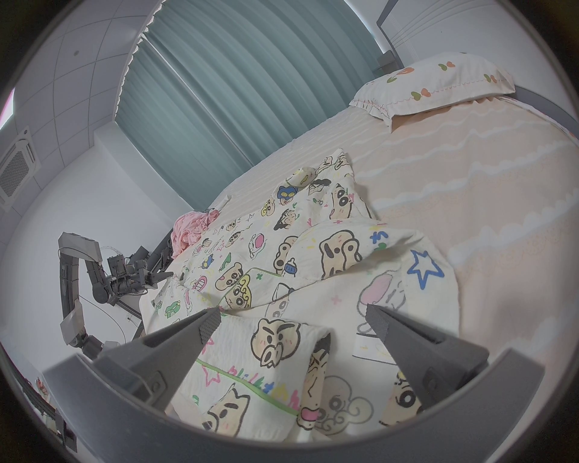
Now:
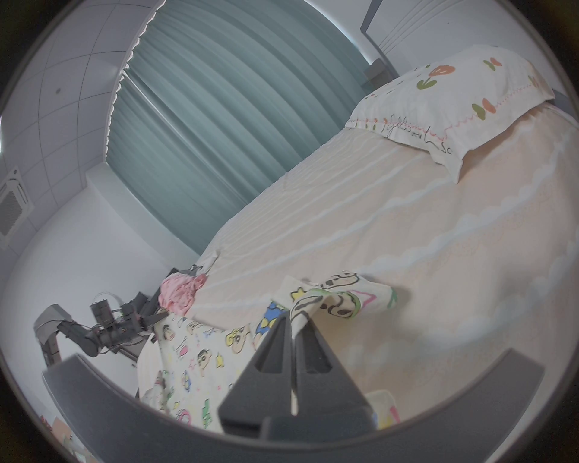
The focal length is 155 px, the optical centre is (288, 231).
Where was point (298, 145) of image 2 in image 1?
[307, 116]
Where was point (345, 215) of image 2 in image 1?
[330, 152]
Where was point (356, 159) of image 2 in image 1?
[346, 127]
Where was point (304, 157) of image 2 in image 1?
[311, 127]
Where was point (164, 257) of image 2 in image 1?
[168, 215]
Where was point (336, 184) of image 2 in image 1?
[330, 140]
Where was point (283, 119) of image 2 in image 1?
[296, 92]
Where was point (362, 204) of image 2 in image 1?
[340, 147]
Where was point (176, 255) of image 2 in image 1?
[179, 213]
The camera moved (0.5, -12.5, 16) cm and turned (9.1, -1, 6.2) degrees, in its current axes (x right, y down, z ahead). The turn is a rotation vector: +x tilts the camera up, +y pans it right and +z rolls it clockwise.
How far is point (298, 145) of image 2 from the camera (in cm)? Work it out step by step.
In image 1: (307, 116)
Lens distortion: too large to triangulate
Depth ≈ 120.9 cm
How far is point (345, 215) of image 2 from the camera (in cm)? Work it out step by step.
In image 1: (330, 152)
Lens distortion: too large to triangulate
Depth ≈ 23.2 cm
